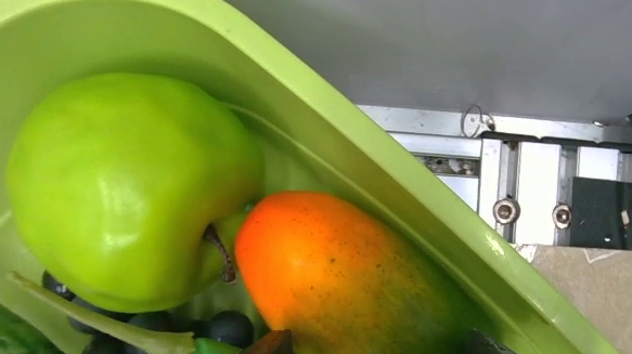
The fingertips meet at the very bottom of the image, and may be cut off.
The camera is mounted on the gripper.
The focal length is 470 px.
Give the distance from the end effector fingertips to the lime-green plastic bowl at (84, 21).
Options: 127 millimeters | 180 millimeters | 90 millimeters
127 millimeters
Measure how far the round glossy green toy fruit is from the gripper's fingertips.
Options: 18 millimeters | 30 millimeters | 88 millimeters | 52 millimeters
88 millimeters
